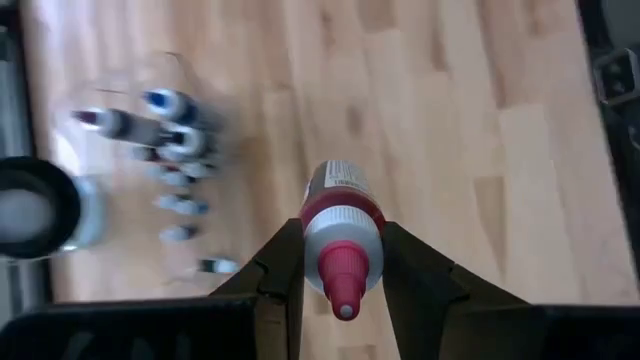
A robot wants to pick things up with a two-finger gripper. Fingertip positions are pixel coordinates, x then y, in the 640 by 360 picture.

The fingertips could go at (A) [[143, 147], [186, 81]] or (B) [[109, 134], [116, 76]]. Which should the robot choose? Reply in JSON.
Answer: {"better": "A", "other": "off_balance"}

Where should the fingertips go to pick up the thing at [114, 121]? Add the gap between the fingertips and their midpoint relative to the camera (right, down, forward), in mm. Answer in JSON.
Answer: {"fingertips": [[107, 95], [121, 153]], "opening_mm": 70, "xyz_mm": [-231, -65, 356]}

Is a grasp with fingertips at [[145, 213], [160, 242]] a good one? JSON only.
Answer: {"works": false, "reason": "misses"}

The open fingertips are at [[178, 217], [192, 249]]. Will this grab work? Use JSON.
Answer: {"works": true}

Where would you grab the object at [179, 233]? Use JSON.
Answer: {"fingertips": [[184, 217], [188, 247]]}

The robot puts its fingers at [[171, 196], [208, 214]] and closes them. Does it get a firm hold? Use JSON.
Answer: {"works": true}

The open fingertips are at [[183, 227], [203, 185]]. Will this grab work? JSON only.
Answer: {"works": false, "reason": "blocked"}

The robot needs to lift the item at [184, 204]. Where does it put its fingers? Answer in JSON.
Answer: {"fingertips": [[186, 217], [196, 193]]}

